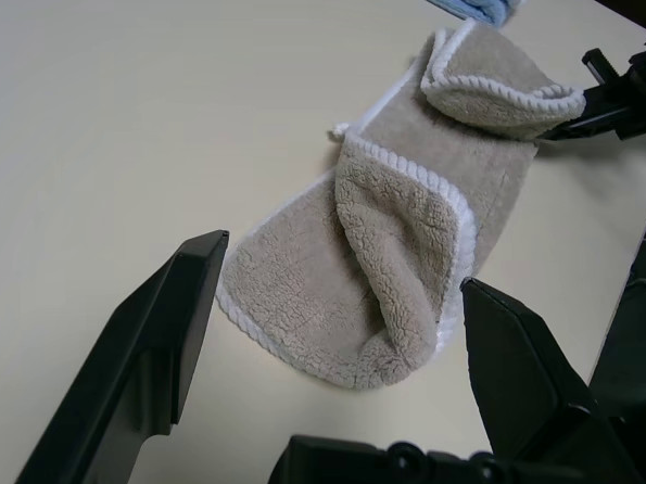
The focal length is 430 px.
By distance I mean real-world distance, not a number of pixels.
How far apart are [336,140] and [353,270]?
99 mm

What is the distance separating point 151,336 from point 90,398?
1.5 centimetres

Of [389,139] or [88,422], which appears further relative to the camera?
[389,139]

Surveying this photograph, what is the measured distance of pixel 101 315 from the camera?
205 millimetres

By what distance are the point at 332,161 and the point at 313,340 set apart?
0.12m

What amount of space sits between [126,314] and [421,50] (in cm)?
34.8

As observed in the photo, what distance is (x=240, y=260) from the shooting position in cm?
22.8

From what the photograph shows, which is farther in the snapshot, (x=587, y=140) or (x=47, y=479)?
(x=587, y=140)

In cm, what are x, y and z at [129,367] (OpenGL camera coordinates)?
(-3.3, -2.1, -7.2)

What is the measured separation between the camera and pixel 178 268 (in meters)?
0.10

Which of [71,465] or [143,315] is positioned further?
[143,315]

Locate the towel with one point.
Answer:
(410, 232)

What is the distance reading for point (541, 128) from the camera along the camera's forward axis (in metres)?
0.30

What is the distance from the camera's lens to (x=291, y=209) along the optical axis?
0.25 metres

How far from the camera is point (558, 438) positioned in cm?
8.2

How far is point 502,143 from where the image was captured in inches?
12.25

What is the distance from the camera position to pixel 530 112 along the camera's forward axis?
0.944 feet

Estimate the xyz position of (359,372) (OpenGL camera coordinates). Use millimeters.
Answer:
(18, -62, -204)
